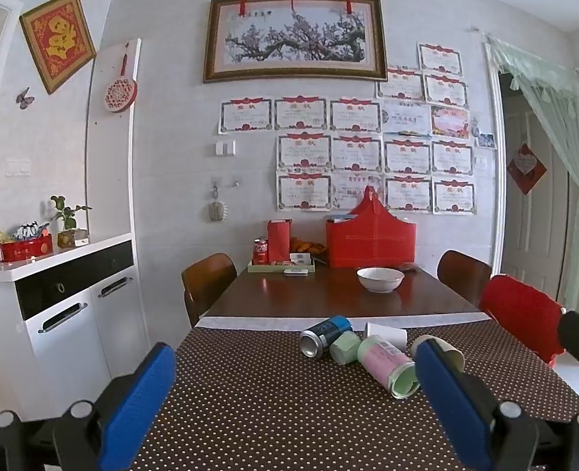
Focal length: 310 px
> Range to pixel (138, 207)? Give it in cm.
163.0
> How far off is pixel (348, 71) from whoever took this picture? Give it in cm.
147.1
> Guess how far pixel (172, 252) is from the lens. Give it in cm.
165.5
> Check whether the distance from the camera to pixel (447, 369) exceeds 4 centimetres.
yes
